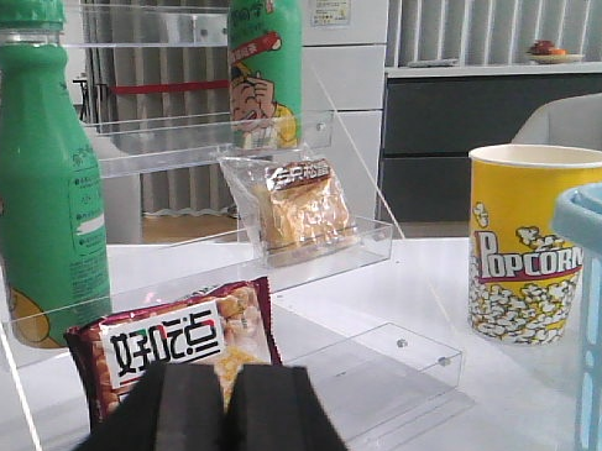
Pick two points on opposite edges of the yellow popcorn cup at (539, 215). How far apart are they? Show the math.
Physical size ≈ 19.5 cm
Edge pixels: (535, 344), (542, 145)
Size in the image = √((542 − 535)² + (344 − 145)²) = 199 px
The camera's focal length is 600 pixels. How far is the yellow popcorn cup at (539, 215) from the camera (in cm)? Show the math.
Depth = focal length × physical size ÷ size in the image = 600 × 19.5 ÷ 199 = 58.8 cm
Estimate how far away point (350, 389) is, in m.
0.521
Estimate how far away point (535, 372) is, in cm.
53.8
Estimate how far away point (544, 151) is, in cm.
60.1
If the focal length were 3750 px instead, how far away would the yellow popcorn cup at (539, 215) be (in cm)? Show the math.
Depth = focal length × physical size ÷ size in the image = 3750 × 19.5 ÷ 199 = 367.5 cm
